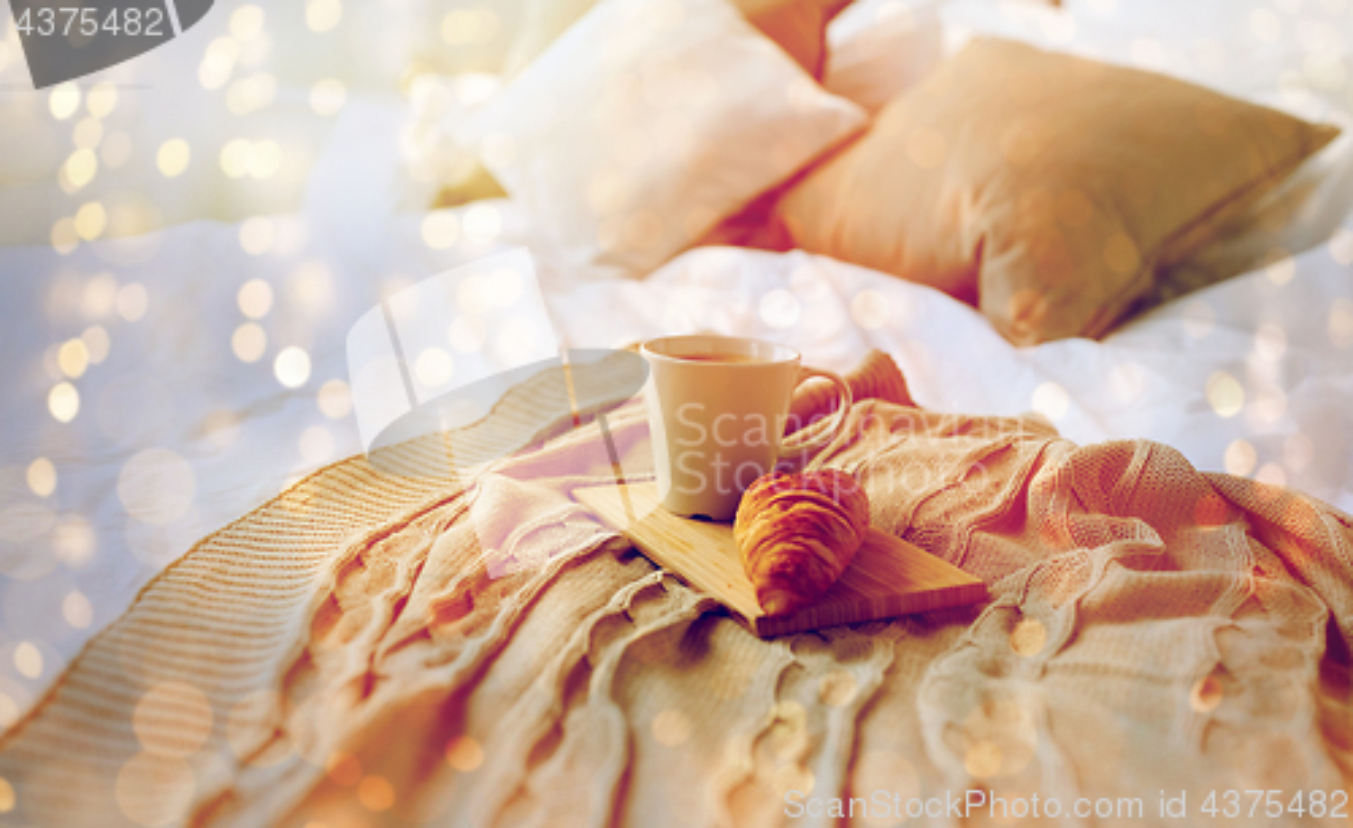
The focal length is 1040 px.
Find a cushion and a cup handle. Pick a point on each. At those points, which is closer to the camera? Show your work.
Cushion: at (1043, 185), depth ≈ 98.2 cm
Cup handle: at (837, 415), depth ≈ 65.9 cm
Comparison: 65.9 < 98.2
Answer: cup handle
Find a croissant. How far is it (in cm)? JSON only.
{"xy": [799, 534], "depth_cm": 51.0}
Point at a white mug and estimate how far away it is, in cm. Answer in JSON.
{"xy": [723, 418], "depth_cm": 59.9}
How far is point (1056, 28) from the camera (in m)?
1.35
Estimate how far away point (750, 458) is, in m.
0.61
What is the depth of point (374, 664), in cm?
45.2
